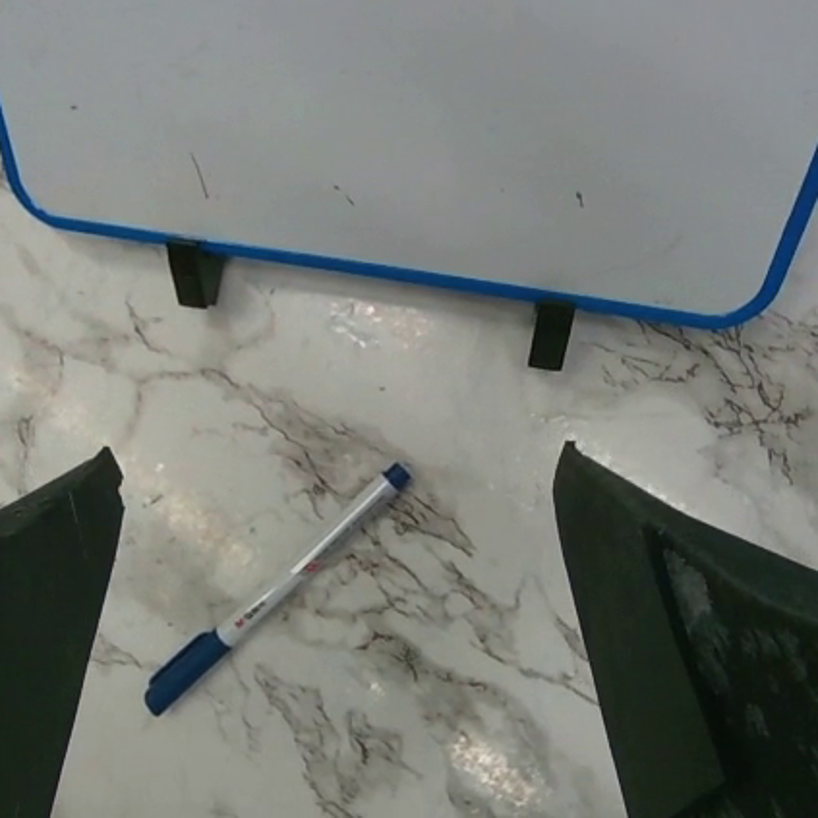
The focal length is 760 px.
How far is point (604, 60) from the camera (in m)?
0.231
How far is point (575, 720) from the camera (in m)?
0.287
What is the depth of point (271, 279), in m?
0.329
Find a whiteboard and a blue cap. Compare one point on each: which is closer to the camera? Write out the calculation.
Whiteboard: pixel (586, 105), depth: about 23.9 cm
Blue cap: pixel (196, 660), depth: about 30.5 cm
Compare the depths: 23.9 < 30.5
Closer: whiteboard
